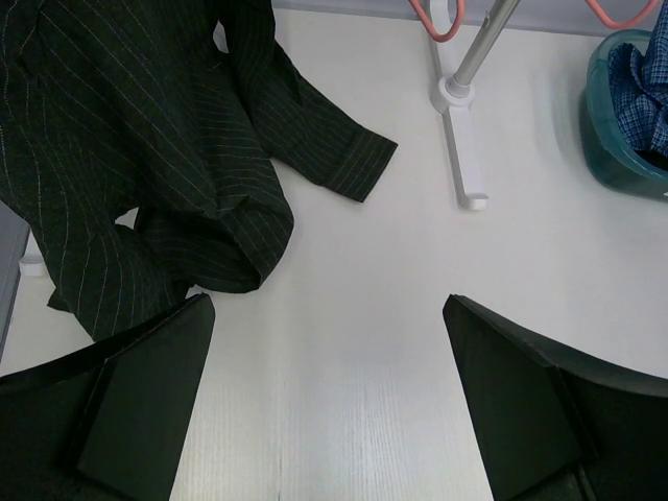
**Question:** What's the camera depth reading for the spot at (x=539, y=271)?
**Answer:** ~523mm

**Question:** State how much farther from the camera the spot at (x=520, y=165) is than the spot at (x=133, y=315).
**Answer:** ~293mm

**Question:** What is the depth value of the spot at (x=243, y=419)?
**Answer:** ~422mm

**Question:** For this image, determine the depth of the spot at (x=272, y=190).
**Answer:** ~405mm

